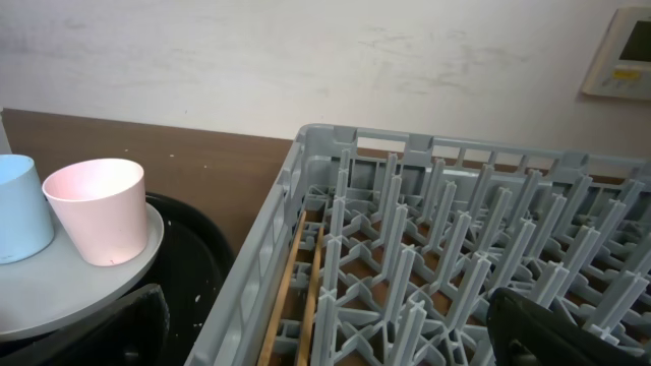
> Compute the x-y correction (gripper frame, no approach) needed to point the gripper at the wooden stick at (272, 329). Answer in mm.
In the gripper's frame, pointing the fingers straight at the wooden stick at (272, 329) calls for a shift of 40 mm to the left and 137 mm down.
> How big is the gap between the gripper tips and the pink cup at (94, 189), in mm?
The gap is 319 mm.
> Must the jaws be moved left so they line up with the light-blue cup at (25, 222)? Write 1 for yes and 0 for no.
1
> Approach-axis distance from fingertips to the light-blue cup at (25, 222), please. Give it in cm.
I'd say 18.8 cm.
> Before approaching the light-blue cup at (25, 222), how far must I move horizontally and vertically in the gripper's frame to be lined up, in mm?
The gripper should go 278 mm to the left and 89 mm down.
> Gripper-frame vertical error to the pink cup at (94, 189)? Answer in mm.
The TCP, moving up or down in gripper coordinates to center on the pink cup at (94, 189), needs to go 69 mm down.
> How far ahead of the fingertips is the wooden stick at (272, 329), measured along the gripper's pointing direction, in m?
Roughly 0.111 m ahead of the tips.
